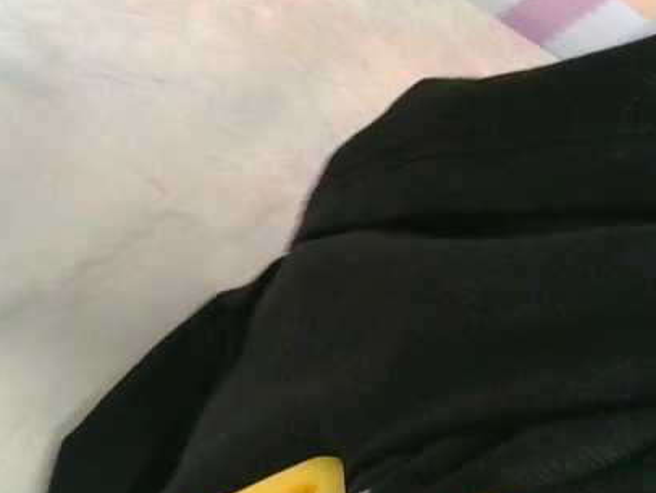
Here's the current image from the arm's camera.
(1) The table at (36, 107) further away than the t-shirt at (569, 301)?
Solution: Yes
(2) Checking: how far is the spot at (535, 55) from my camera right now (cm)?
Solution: Roughly 64.0 centimeters.
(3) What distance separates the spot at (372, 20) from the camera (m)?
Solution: Roughly 0.458 meters from the viewpoint.
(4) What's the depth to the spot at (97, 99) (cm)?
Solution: Estimated at 28.4 centimeters.
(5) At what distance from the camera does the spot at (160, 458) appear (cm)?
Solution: Its depth is about 22.0 centimeters.
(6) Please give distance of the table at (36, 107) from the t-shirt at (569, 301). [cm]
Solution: approx 24.3 centimeters
